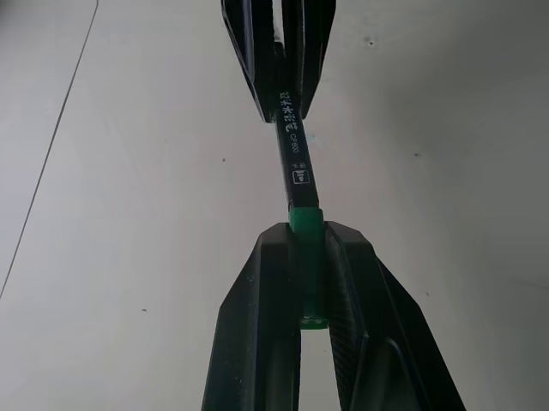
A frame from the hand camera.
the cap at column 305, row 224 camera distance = 9.1 centimeters
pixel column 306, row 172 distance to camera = 10.0 centimeters
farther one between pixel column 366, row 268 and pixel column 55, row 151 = pixel column 55, row 151
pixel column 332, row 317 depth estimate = 8.0 centimeters
